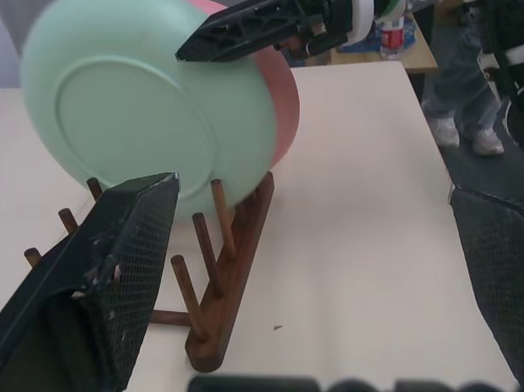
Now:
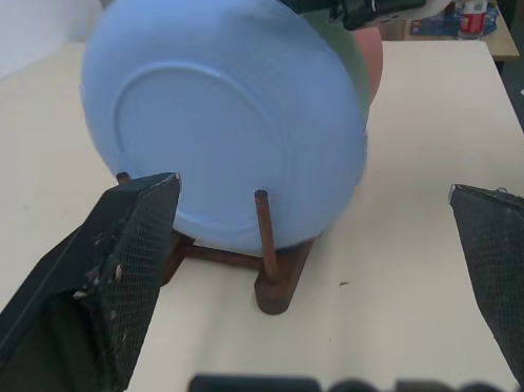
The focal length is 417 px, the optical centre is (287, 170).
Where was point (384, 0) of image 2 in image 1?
moved
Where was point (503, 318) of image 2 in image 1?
on the gripper
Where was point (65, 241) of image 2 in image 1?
on the gripper
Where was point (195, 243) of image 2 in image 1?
hidden
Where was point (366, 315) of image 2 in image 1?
[310, 360]
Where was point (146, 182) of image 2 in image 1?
on the gripper
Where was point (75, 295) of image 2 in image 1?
on the gripper
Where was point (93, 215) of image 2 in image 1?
on the gripper
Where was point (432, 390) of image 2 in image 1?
on the gripper
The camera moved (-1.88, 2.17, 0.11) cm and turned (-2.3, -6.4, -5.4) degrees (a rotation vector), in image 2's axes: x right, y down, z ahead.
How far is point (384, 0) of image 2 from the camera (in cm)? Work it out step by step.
Same point in image 1: it moved, so can't triangulate
Depth by eye ≈ 16.6 cm
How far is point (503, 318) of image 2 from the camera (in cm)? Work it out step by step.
Same point in image 1: it moves with the camera, so can't triangulate
Depth by eye ≈ 8.0 cm
